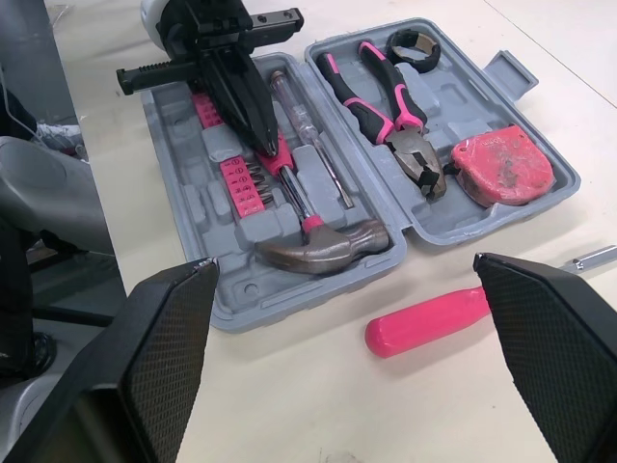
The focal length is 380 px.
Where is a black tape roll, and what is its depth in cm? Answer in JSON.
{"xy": [403, 39], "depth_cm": 32.0}
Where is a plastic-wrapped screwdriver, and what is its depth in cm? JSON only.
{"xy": [294, 108], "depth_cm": 27.5}
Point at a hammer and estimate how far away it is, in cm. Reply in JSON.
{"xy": [331, 250], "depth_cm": 21.3}
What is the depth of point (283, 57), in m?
0.295
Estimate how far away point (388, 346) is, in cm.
19.1
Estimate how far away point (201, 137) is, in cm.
26.5
